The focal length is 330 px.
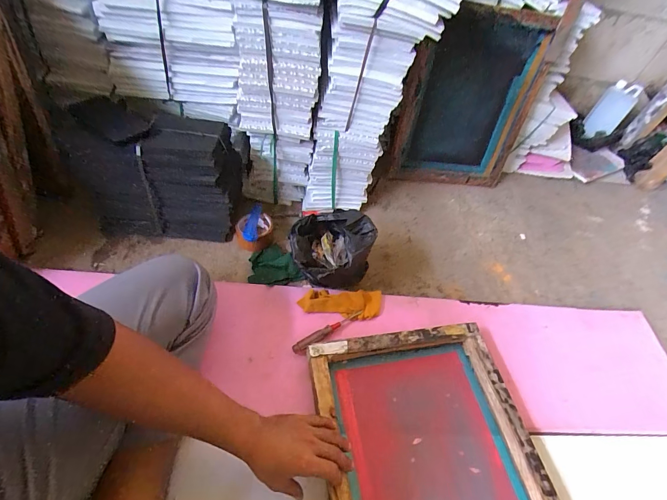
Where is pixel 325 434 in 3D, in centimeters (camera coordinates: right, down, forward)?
(-1.2, 27.9, 50.4)

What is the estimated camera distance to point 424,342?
673 millimetres

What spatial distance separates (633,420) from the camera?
0.64 meters

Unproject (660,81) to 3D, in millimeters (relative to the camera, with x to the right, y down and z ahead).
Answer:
(1038, -534, 1057)

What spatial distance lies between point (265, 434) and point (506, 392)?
44.1cm

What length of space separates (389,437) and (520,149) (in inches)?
35.92

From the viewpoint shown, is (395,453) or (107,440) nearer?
(107,440)

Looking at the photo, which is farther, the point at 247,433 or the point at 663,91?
the point at 663,91

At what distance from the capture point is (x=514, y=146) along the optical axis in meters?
1.00

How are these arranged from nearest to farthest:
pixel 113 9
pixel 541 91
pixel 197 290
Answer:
pixel 197 290
pixel 113 9
pixel 541 91

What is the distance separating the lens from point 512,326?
74.1 cm

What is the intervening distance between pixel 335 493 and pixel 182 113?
2.644 ft

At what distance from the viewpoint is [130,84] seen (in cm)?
72.1

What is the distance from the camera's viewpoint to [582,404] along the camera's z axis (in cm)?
66.0

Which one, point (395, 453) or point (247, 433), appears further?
point (395, 453)

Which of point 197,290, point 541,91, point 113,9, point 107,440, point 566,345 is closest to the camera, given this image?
point 107,440

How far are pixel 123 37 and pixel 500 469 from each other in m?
1.05

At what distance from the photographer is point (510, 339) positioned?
72.6 cm

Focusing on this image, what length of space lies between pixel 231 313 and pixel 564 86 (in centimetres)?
129.7

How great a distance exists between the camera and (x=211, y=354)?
0.62 m

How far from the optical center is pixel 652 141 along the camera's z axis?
1.08 meters

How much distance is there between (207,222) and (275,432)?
1.591 ft

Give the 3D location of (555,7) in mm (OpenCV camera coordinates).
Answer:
(499, -545, 747)
